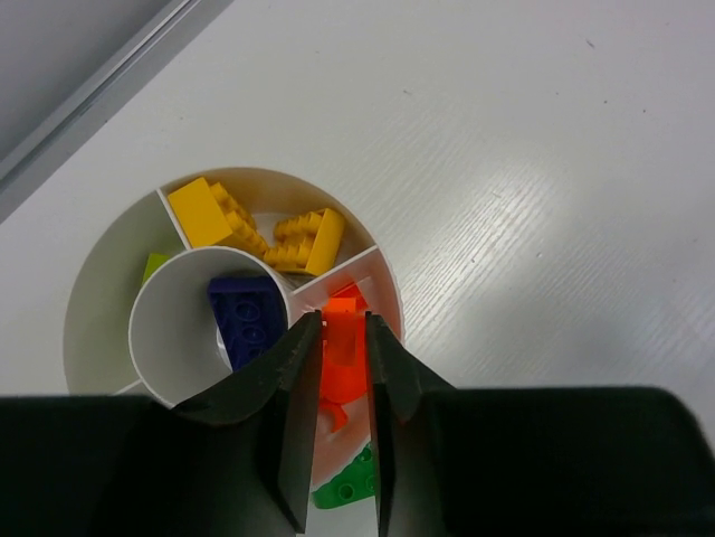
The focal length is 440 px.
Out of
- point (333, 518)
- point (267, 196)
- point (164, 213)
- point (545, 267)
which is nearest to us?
point (164, 213)

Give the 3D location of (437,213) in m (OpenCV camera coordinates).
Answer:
(0.050, -0.037, 0.289)

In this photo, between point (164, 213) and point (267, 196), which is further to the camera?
point (267, 196)

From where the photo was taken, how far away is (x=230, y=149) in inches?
11.81

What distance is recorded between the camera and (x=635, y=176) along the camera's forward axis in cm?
29.0

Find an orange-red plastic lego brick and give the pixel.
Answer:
(343, 364)

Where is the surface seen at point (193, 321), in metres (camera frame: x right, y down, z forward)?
(-0.079, 0.025, 0.206)

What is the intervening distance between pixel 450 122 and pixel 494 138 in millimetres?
31

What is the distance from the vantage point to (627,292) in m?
0.277

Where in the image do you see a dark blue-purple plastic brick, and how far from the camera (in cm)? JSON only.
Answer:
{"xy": [248, 316], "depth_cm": 21.6}

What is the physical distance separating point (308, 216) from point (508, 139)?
165 millimetres

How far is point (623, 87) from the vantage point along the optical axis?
0.300 metres

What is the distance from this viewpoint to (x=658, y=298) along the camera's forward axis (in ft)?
0.906

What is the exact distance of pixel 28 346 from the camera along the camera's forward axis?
0.281 meters

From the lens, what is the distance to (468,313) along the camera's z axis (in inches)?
10.94

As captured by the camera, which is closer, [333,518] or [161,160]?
[333,518]

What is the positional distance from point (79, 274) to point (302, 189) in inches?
4.17

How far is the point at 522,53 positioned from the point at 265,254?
9.01 inches

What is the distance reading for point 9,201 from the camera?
0.302 meters
